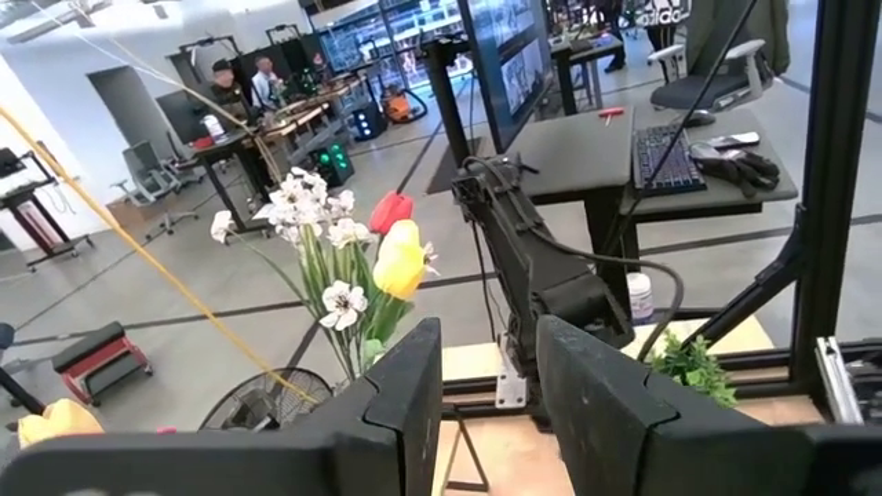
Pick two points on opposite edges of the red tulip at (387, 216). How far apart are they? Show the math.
Actual size ≈ 4.8 cm
Edge pixels: (372, 232), (407, 197)
Size in pixels = √((407 − 372)² + (232 − 197)²) = 49 px
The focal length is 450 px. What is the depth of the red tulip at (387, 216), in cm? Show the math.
Distance = focal length × actual size ÷ size in pixels = 450 × 4.8 ÷ 49 = 44.1 cm
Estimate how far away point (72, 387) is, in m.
2.481
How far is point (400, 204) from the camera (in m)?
0.424
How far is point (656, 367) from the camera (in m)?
0.562
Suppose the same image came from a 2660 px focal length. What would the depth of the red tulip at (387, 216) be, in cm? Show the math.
Distance = focal length × actual size ÷ size in pixels = 2660 × 4.8 ÷ 49 = 260.6 cm
